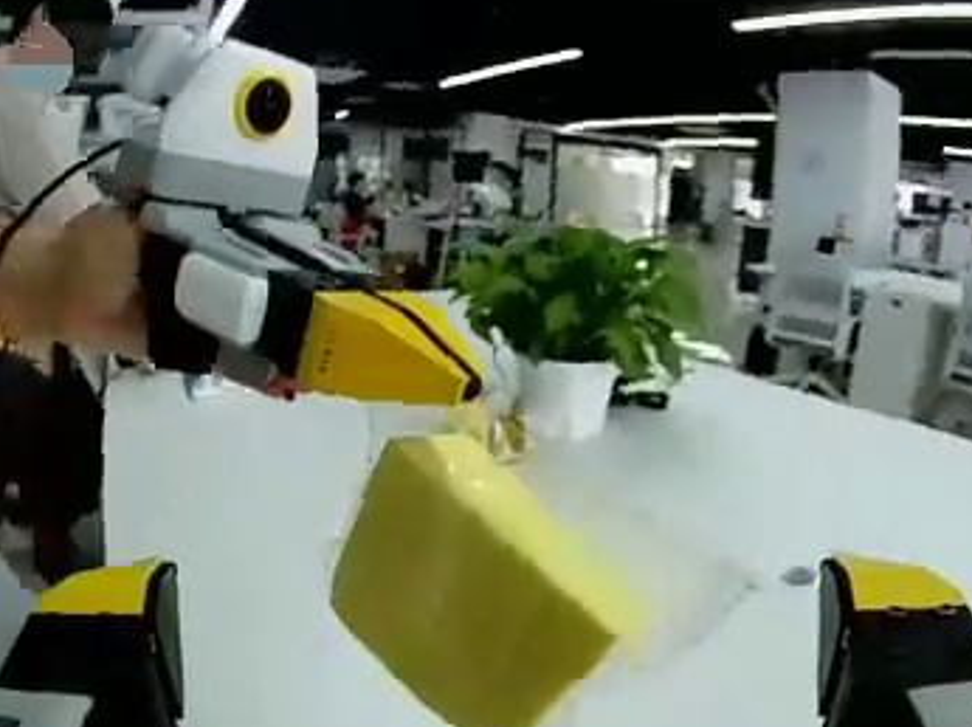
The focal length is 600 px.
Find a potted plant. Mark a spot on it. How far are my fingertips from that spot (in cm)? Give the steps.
Where the fingertips would meet: pixel (547, 550), depth ≈ 12.8 cm
Potted plant: pixel (590, 305), depth ≈ 80.8 cm
Ahead = object depth - fingertip depth = 80.8 - 12.8 = 68.0 cm
Right of the fingertips ≈ 11.5 cm
Down from the fingertips ≈ -5.9 cm
Straight-line distance = √(ahead² + right² + down²) = √(68.0² + 11.5² + (-5.9)²) = 69.2 cm
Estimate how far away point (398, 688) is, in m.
0.388
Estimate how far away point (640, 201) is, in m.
5.541
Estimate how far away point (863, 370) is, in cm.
275.9
